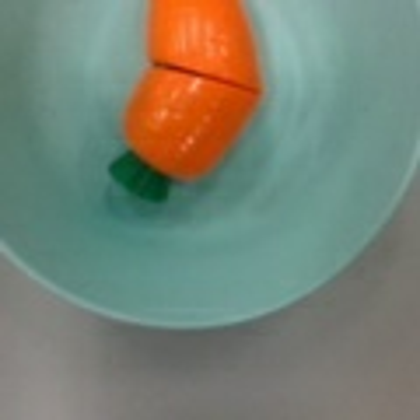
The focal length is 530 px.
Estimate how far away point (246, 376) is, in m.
0.213
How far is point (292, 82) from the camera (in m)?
0.185
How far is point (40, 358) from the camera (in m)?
0.209
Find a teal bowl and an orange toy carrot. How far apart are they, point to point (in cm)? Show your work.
Teal bowl: at (330, 152), depth ≈ 17.9 cm
Orange toy carrot: at (201, 85), depth ≈ 15.0 cm
Difference across the image ≈ 4.5 cm
Depth difference = 17.9 - 15.0 = 2.9 cm
Total distance = √(difference across the image² + depth difference²) = √(4.5² + 2.9²) = 5.4 cm
